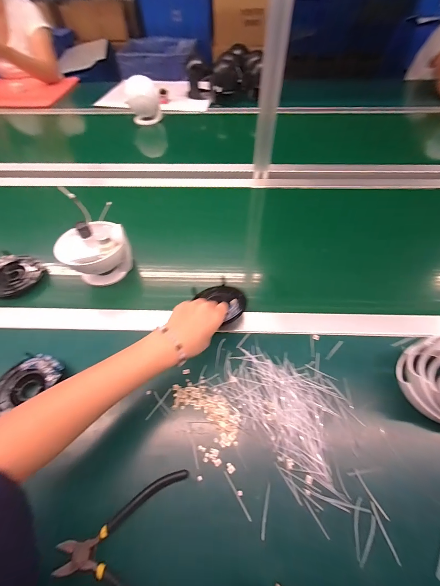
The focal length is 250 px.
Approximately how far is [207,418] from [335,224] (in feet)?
2.483

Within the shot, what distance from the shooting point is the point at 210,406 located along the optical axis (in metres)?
0.363

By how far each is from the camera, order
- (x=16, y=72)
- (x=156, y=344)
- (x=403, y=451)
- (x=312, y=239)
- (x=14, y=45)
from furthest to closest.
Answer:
(x=16, y=72) → (x=14, y=45) → (x=312, y=239) → (x=403, y=451) → (x=156, y=344)

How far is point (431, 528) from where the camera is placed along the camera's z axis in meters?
0.290

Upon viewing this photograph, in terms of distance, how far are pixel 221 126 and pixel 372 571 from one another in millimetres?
1350

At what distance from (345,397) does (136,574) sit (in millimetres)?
323

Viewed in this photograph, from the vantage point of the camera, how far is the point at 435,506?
29.9 centimetres

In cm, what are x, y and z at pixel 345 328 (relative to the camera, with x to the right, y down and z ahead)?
(21.4, 6.1, 42.4)

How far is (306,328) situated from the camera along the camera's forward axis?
1.427ft

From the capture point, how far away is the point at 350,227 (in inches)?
31.62

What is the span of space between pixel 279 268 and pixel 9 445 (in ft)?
3.005

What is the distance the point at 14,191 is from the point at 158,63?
6.168 ft

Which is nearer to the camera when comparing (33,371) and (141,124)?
(33,371)

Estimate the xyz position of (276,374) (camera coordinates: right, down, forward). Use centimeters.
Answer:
(8.8, 12.6, 38.5)

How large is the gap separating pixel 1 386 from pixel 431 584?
1.892 feet

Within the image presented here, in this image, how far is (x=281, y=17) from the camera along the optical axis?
0.469m

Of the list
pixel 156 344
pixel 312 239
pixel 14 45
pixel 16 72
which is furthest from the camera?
pixel 16 72

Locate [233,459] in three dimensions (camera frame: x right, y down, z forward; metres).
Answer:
(0.017, 0.217, 0.327)

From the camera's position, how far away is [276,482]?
313 mm

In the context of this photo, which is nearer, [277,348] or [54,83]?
[277,348]

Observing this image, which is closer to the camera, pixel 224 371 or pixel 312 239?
pixel 224 371

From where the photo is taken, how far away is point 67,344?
0.558 metres

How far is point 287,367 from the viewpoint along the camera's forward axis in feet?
1.292
